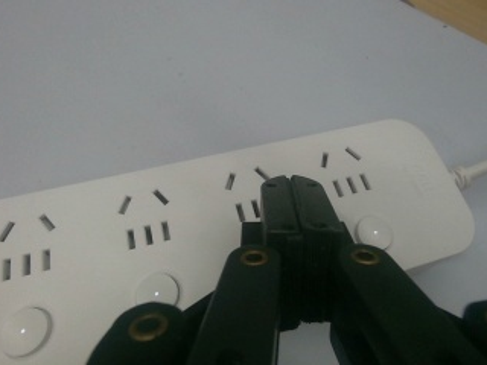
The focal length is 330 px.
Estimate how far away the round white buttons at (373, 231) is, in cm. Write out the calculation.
True size ≈ 1.4 cm
Edge pixels: (356, 227), (391, 236)
Size in pixels = √((391 - 356)² + (236 - 227)²) = 36 px
Depth = focal length × true size / size in pixels = 330 × 1.4 / 36 = 12.8 cm
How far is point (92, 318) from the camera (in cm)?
10.8
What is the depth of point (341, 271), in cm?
7.0
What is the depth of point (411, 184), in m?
0.141
